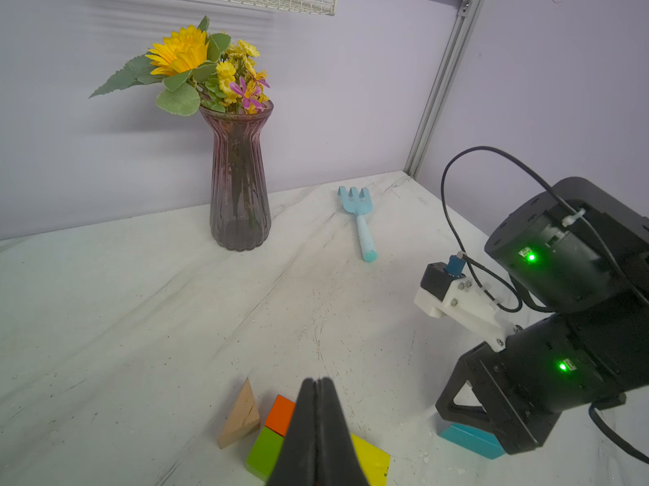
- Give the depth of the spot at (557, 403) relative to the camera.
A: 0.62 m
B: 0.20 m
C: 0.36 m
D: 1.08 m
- B
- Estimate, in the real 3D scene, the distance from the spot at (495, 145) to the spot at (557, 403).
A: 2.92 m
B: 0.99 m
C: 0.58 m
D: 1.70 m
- C
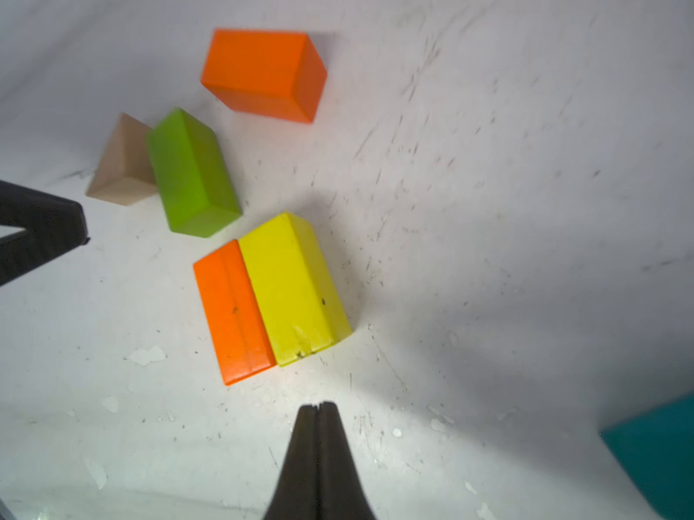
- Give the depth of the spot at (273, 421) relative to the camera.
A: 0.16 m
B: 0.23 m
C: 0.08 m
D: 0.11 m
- A
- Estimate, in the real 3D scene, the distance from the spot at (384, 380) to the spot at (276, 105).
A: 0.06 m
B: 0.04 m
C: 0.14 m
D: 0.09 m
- C
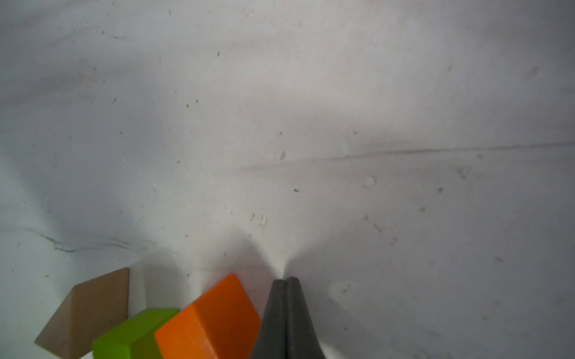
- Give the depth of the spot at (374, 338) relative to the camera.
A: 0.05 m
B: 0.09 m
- B
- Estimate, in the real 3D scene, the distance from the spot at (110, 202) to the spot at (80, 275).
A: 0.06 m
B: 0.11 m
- A
